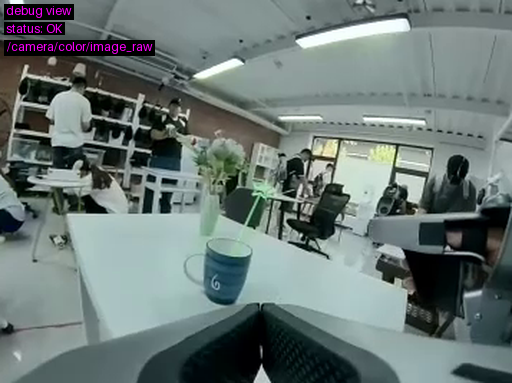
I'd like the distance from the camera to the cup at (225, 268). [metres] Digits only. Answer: 0.37
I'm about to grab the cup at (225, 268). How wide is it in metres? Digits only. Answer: 0.12
